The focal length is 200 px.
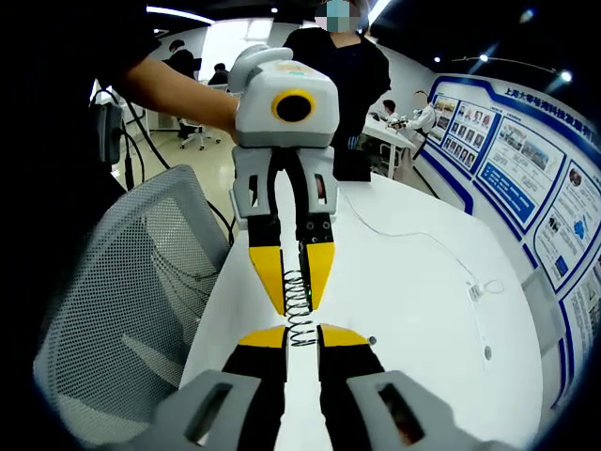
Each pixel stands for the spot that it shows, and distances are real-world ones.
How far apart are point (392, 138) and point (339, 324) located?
6.821 feet

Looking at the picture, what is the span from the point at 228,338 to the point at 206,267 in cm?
13.7

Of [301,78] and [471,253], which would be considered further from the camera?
[471,253]

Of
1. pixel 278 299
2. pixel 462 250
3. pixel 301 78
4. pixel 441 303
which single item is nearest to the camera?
pixel 301 78

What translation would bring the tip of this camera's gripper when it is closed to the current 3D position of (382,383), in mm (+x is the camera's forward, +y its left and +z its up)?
(-79, -22, 13)

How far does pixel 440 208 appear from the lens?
0.69m

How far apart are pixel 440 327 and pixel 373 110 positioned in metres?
4.53

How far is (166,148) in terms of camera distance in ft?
7.06

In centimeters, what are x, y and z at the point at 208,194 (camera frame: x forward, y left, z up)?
(162.3, 85.8, 34.0)

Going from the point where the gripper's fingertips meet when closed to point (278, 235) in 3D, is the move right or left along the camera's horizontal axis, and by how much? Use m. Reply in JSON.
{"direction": "left", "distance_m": 0.022}

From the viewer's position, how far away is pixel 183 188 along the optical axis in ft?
0.77

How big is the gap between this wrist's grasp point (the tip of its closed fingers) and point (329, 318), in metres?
0.17

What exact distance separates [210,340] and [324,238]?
205 millimetres

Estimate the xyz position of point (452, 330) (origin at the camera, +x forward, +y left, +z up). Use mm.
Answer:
(285, -305, -201)

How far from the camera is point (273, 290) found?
0.14 m

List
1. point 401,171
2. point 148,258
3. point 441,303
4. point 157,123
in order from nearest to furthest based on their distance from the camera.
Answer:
1. point 148,258
2. point 441,303
3. point 401,171
4. point 157,123

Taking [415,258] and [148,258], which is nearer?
[148,258]

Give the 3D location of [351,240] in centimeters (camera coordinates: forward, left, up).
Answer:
(41.5, -10.2, -1.6)

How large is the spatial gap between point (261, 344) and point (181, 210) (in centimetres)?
24.4

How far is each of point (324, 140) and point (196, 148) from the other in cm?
278.6

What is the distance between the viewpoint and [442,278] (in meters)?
0.39

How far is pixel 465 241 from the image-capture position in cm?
55.2

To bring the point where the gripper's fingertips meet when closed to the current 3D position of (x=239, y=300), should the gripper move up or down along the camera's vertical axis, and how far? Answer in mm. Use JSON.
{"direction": "down", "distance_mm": 36}

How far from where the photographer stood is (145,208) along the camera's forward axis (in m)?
0.19

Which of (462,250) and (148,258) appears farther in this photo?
(462,250)

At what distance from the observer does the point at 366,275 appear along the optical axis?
352 millimetres

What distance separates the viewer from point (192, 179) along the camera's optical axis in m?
0.24
